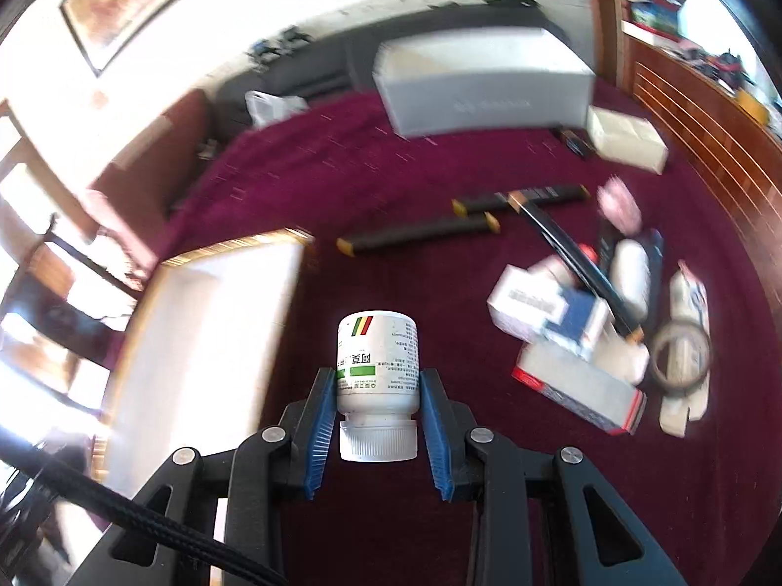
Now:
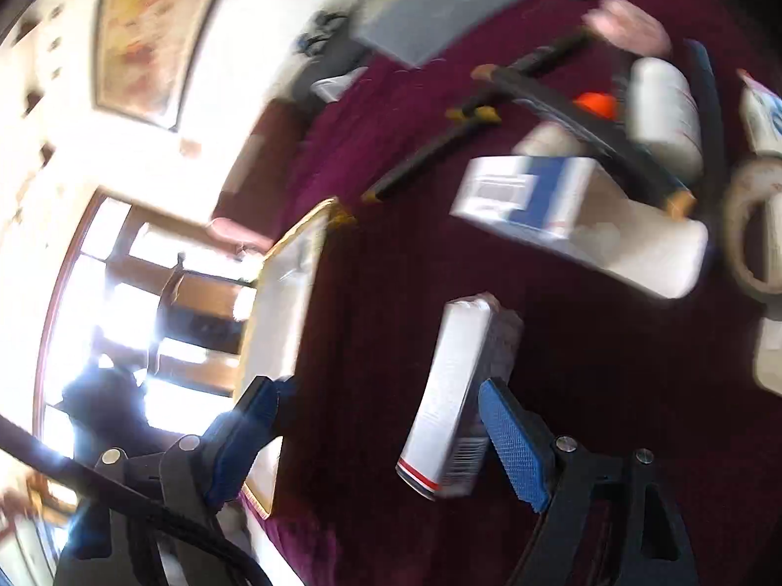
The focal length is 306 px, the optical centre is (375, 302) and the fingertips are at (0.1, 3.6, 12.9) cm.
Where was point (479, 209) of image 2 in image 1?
[511, 308]
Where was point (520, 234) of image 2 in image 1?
[537, 334]
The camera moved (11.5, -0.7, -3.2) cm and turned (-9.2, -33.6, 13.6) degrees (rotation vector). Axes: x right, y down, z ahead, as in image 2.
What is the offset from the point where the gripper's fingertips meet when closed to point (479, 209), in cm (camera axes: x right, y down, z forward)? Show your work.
Match in image 1: (511, 308)
Lens distortion: small
Without the rotation = (511, 308) rotated by (9.2, 33.6, -13.6) degrees = (851, 155)
Parallax in x = 851 - 479 = 372 px
Pixels from centre = 851 - 375 = 476 px
Depth = (focal length · move right - pixels from centre · move ahead) / parallax = (306 · 11.5 - 476 · (-3.2)) / 372 = (3519 - (-1523.2)) / 372 = 5042.2 / 372 = 13.6 cm
Right of the camera ≈ 4.9 cm
Down from the camera ≈ -4.5 cm
From the fingertips = (right, down, depth) - fingertips = (4.9, -4.5, 13.6) - (0.1, 3.6, 12.9) = (4.8, -8.1, 0.7) cm
Would the fingertips close on that exact spot? no
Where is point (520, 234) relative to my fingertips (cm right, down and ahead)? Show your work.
Match in image 1: (537, 334)
Lens distortion: too large to triangulate
Estimated depth ≈ 11.2 cm
Right of the camera ≈ 5.9 cm
Down from the camera ≈ -2.8 cm
From the fingertips = (right, down, depth) - fingertips = (5.9, -2.8, 11.2) - (0.1, 3.6, 12.9) = (5.8, -6.4, -1.7) cm
Would the fingertips close on that exact spot? no
